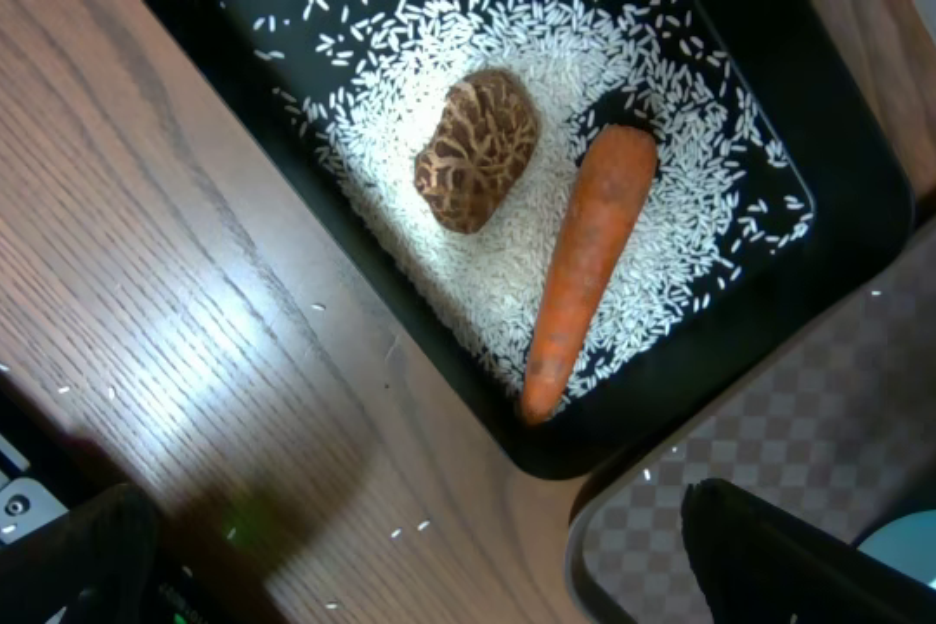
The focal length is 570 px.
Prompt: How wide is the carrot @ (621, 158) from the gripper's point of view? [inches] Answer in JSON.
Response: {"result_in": 1.0}

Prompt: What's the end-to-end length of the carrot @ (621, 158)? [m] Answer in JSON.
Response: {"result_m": 0.134}

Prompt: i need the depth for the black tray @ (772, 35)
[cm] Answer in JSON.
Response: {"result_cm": 21.8}

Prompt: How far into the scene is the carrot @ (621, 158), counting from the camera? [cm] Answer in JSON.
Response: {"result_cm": 22.0}

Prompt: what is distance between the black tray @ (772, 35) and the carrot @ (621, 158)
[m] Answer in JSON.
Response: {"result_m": 0.076}

